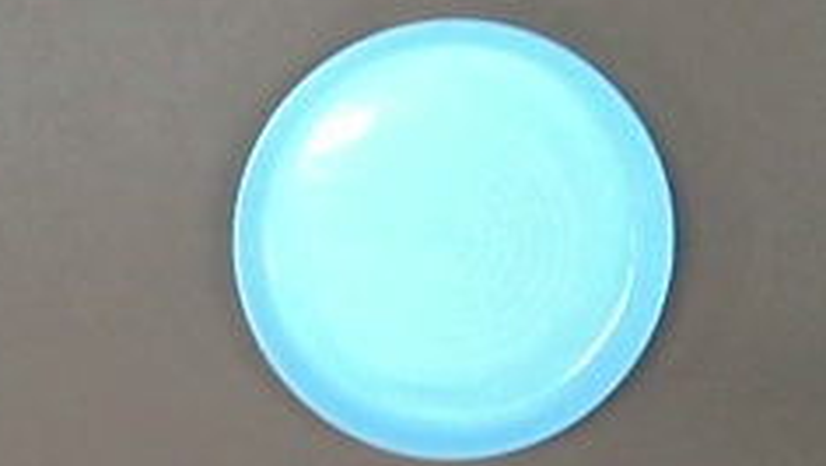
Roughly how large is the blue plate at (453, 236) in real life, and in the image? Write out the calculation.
True size ≈ 18.8 cm
Opposite edges: (232, 240), (677, 240)
Size in the image = 677 − 232 = 445 px
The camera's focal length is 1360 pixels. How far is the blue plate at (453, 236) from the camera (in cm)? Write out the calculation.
Distance = focal length × true size / size in the image = 1360 × 18.8 / 445 = 57.5 cm
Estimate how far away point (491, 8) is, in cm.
58.2
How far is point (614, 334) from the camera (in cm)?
57.7
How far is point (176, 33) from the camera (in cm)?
60.0
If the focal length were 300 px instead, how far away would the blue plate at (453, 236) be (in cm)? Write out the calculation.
Distance = focal length × true size / size in the image = 300 × 18.8 / 445 = 12.7 cm
